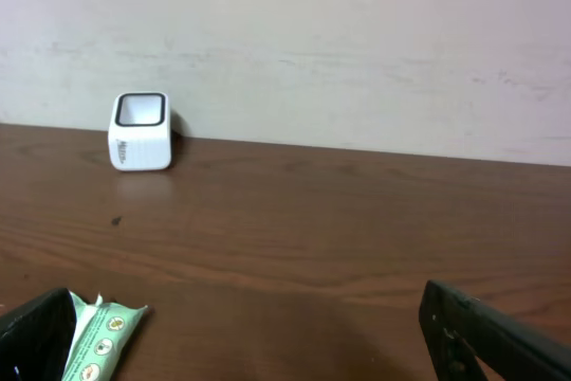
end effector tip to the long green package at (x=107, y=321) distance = 19.5 centimeters
